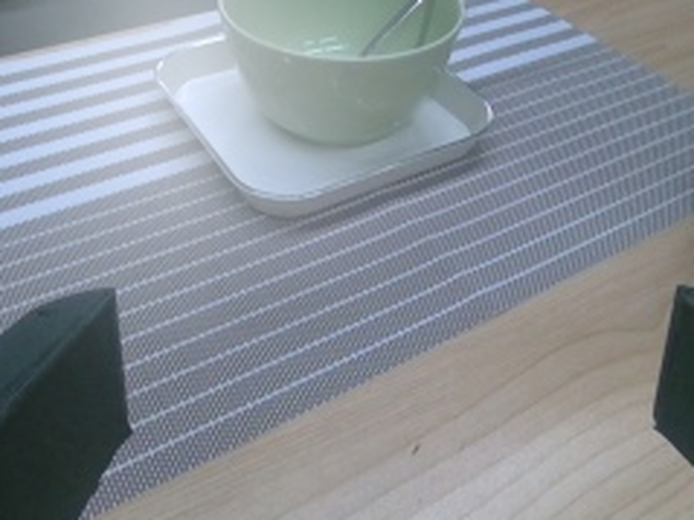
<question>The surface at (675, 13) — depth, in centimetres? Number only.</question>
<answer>48.7</answer>
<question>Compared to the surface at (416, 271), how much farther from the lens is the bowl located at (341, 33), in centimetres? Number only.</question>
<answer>8.6</answer>
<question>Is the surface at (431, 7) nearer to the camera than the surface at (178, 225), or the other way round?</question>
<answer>surface at (178, 225)</answer>
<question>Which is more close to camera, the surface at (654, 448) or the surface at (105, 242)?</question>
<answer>surface at (654, 448)</answer>
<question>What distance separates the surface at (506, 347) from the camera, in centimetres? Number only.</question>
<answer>25.8</answer>
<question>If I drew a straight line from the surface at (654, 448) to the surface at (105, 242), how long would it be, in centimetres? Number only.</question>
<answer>24.1</answer>
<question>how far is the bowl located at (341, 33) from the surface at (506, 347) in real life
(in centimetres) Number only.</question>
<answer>21.1</answer>
